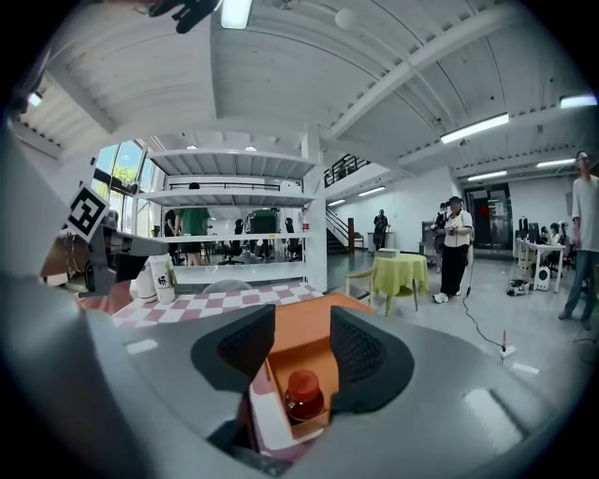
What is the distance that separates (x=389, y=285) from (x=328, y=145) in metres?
2.42

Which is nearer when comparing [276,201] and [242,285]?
[242,285]

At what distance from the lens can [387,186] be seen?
4191mm

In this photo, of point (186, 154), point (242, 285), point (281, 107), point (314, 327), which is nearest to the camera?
point (314, 327)

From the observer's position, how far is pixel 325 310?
0.30 m

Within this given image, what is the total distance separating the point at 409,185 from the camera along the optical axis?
11.440 feet

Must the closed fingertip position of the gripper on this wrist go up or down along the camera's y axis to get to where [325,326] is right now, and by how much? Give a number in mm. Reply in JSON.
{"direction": "down", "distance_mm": 117}

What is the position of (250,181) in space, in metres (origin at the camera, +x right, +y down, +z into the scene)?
(-2.769, -3.009, 6.919)

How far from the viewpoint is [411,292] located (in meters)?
1.40

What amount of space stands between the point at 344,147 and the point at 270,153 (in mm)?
1701

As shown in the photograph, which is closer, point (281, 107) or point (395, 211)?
point (281, 107)

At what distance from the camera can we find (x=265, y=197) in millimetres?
1420

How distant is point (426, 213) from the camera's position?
313.8 centimetres

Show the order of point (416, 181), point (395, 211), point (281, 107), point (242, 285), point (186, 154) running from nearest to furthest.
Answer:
point (242, 285) < point (186, 154) < point (281, 107) < point (416, 181) < point (395, 211)

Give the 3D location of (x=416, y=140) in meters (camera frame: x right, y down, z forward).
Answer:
(2.269, -1.950, 2.037)

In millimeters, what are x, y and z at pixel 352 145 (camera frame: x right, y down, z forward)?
(912, -1704, 2254)

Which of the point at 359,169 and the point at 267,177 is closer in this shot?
the point at 267,177

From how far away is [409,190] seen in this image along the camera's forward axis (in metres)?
3.51

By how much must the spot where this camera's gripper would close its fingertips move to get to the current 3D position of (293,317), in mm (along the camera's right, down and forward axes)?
(-13, 115, 168)

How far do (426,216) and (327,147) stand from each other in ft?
10.66

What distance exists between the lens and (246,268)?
61.27 inches

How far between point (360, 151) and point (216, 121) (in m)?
2.53

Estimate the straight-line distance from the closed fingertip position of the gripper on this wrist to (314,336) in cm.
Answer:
16.5

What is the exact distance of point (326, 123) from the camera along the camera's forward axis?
1.95 meters

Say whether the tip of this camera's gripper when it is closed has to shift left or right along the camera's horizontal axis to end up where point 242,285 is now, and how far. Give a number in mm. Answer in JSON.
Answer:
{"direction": "left", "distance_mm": 276}

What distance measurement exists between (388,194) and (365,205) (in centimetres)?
102.5

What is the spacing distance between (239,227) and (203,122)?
209.7 centimetres
